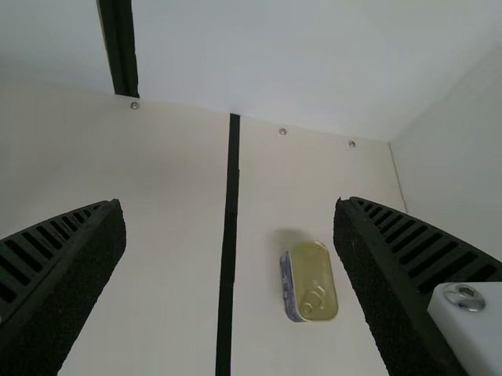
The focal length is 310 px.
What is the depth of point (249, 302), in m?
0.402
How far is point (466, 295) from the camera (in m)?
0.061
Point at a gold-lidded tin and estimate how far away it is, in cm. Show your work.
Location: (314, 278)
Edge pixels: (300, 242), (313, 321)
Size in pixels = √((313 - 300)² + (321 - 242)²) = 80 px
Real size ≈ 9.7 cm
Depth = focal length × real size / size in pixels = 310 × 9.7 / 80 = 37.6 cm
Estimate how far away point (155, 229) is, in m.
0.418
